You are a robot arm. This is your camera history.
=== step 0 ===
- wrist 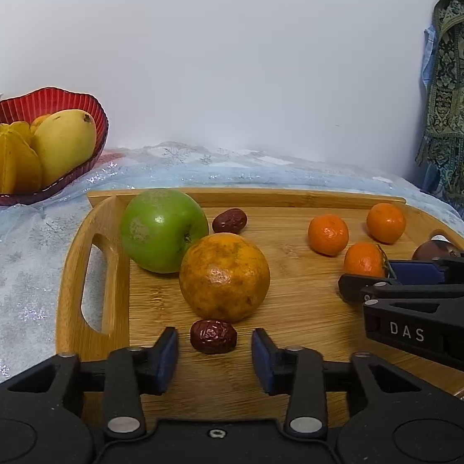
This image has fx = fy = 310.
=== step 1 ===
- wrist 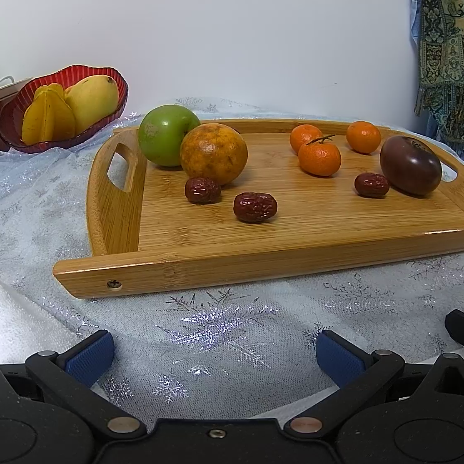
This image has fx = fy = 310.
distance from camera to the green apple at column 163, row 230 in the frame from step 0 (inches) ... 7.4
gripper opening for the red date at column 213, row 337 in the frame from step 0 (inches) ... 1.0
